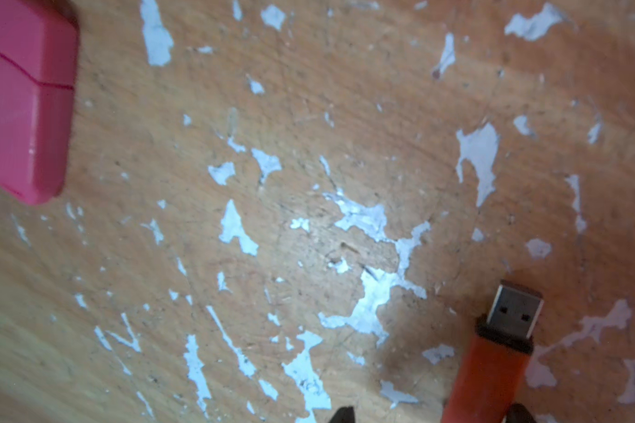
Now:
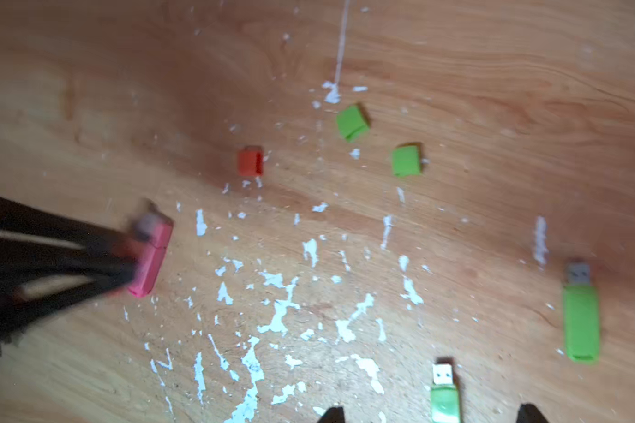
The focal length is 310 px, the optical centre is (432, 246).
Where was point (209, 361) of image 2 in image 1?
[214, 355]
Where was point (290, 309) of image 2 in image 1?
[400, 294]
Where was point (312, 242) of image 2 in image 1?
[484, 137]
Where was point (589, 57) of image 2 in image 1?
out of view
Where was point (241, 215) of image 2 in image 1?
[272, 16]
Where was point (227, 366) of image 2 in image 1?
[253, 370]
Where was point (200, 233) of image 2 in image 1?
[156, 58]
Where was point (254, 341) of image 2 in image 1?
[310, 339]
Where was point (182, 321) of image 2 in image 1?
[147, 269]
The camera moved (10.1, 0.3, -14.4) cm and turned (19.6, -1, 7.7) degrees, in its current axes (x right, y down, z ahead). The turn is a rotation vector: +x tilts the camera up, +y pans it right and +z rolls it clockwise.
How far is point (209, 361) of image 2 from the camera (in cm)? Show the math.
Same point in image 1: (214, 355)
Lens distortion: small, but non-square pixels can throw off triangulation
Depth ≈ 24.2 cm
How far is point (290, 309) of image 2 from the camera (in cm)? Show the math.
Same point in image 1: (400, 294)
Lens distortion: small
With the camera's turn undone = (400, 294) rotated by (-19.6, 1, -7.7) degrees = (417, 417)
Shift in x = 417 - 290 = 127 px
Pixels from centre = 417 - 432 = -15 px
Depth = (focal length × move right - pixels from centre × move ahead) / shift = (310 × 10.1 - (-15) × (-14.4)) / 127 = (3131 - 216) / 127 = 2915 / 127 = 23.0 cm
